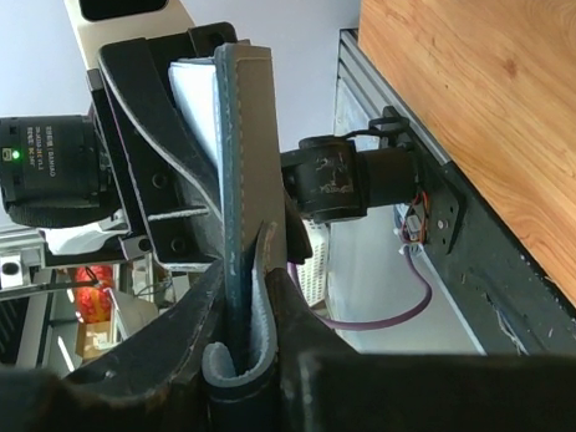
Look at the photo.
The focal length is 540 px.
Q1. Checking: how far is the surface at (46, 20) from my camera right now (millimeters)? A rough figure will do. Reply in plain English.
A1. I'd estimate 692 mm.

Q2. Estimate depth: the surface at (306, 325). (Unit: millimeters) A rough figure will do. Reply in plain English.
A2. It's 96 mm away.

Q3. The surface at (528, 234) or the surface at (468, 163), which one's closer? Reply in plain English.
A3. The surface at (528, 234) is in front.

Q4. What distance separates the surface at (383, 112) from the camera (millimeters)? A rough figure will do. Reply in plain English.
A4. It's about 651 mm away.

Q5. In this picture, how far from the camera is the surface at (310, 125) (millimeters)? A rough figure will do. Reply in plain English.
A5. Its depth is about 883 mm.

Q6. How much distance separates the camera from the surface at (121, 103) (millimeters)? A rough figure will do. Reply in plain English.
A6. That's 218 mm.

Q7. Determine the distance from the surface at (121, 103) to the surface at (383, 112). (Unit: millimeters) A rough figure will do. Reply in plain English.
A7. The distance is about 478 mm.

